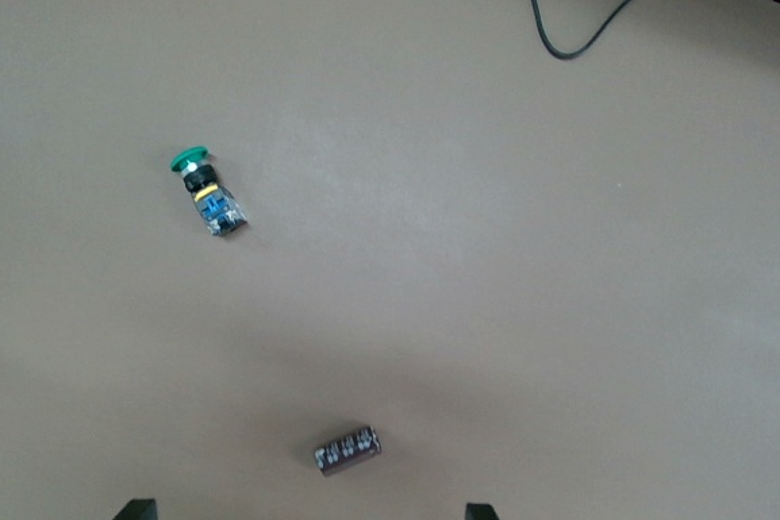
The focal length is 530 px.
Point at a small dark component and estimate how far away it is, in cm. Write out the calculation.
Location: (348, 450)
Edge pixels: (315, 463), (377, 437)
Size in pixels = √((377 − 315)² + (463 − 437)²) = 67 px
True size ≈ 6.6 cm
Distance = focal length × true size / size in pixels = 530 × 6.6 / 67 = 52.2 cm
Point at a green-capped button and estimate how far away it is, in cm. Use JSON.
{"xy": [206, 189], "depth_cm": 47.0}
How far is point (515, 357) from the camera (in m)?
0.52
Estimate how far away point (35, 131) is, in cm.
50.1
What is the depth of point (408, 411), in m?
0.53
